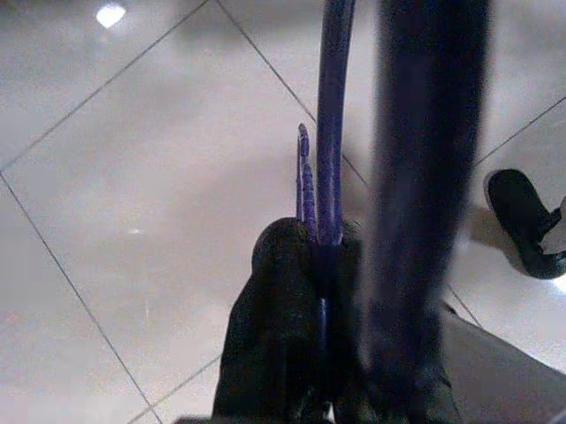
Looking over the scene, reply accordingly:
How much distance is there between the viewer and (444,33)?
0.096m

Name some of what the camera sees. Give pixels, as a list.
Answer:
- thin purple hanger [335, 105]

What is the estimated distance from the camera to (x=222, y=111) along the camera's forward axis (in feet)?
2.215

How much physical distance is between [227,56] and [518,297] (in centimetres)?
66.7

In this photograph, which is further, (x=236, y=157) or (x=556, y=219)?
(x=236, y=157)

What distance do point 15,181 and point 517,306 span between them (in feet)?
3.220

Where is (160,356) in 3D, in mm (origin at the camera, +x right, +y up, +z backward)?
(-226, -270, -674)

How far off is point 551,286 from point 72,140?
91.5 cm

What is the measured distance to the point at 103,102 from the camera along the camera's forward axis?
2.345ft

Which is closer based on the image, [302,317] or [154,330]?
[302,317]

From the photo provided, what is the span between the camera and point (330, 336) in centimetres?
6.7

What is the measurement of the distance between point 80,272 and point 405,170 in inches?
29.80

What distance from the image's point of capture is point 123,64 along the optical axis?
0.711 metres

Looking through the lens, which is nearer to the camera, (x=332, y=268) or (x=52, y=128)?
(x=332, y=268)

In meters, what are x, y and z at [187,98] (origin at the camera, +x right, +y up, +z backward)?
(-0.178, 0.219, -0.687)

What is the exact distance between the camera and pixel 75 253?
714mm

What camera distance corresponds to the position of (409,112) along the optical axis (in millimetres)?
101

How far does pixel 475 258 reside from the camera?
60.5 centimetres
